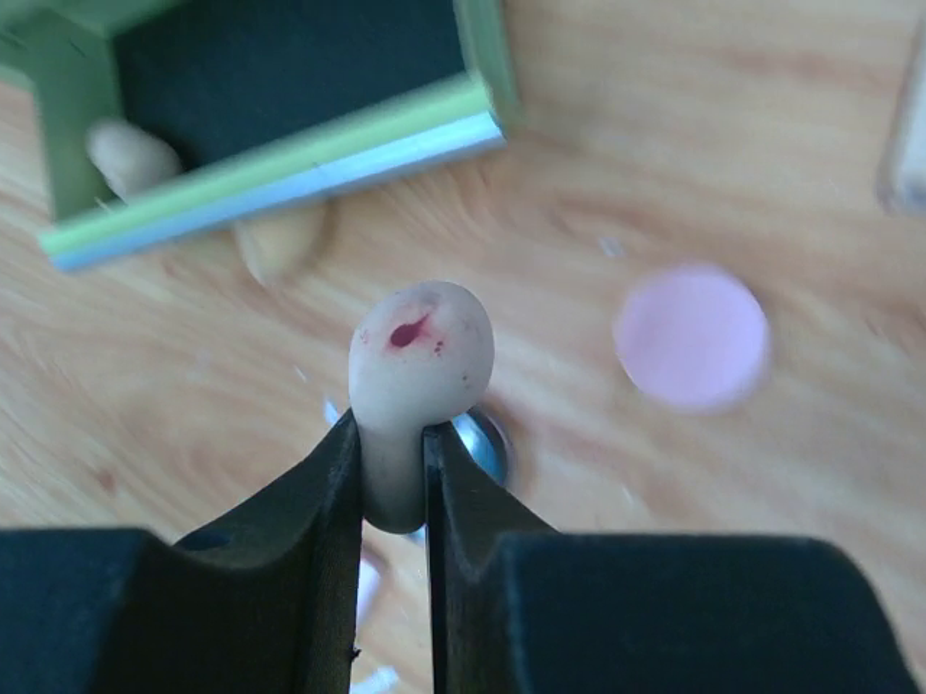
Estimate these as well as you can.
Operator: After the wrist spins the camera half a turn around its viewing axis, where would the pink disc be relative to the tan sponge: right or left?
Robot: left
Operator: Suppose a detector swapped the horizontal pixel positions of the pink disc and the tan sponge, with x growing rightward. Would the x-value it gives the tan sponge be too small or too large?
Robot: too large
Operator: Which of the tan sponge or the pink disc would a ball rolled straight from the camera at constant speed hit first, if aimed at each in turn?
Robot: the tan sponge
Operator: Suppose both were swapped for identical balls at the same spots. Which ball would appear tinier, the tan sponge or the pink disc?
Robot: the pink disc
